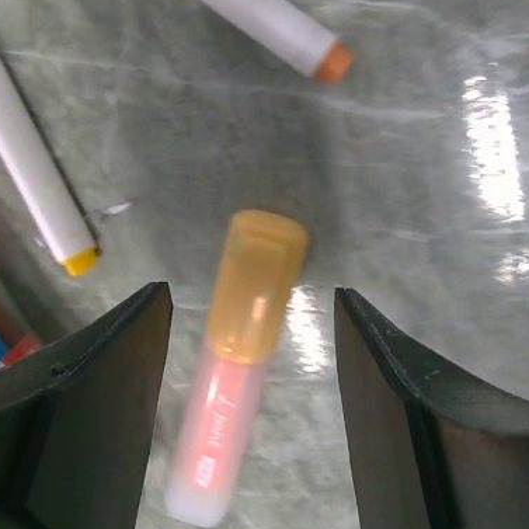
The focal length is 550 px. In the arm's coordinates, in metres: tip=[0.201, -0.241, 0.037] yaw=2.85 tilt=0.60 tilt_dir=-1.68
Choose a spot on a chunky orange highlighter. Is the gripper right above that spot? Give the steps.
Chunky orange highlighter: pixel (267, 244)
Going straight down, the gripper lands at: (258, 282)
Error right in the image ≈ 0.002 m
Error up in the image ≈ 0.011 m
Image right, in the arm's axes = (cos(yaw), sin(yaw)) = (cos(2.85), sin(2.85)) = (-0.958, 0.287)
Image up, in the arm's axes = (-sin(yaw), cos(yaw)) = (-0.287, -0.958)
Move = error right × image right + error up × image up = 0.002 × (-0.958, 0.287) + 0.011 × (-0.287, -0.958) = (-0.005, -0.010) m
New position = tip + move = (0.201, -0.241) + (-0.005, -0.010) = (0.196, -0.251) m
Length of the move = √((-0.005)² + (-0.010)²) = 0.011 m
Lined up (within 0.02 m)? 0.011 < 0.02, so yes
